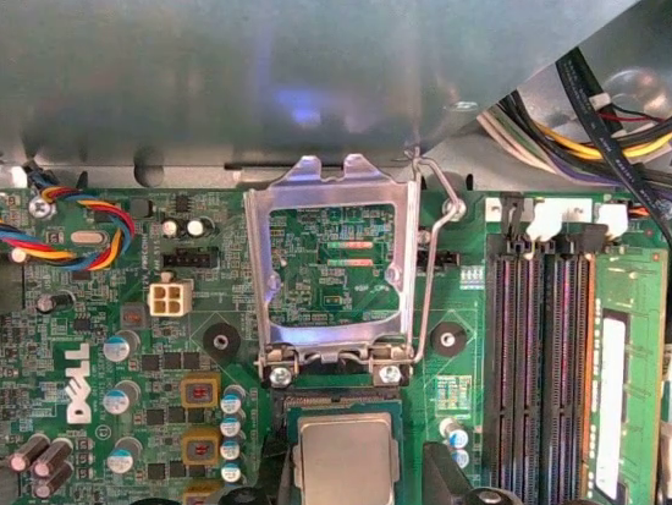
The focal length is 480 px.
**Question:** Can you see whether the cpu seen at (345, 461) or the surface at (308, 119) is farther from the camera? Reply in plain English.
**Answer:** When the cpu seen at (345, 461) and the surface at (308, 119) are compared by camera distance, the farther is the cpu seen at (345, 461).

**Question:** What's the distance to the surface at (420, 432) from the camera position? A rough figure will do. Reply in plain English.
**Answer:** The surface at (420, 432) appears at a camera distance of 16 cm.

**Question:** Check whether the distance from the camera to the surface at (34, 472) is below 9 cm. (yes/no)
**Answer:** no

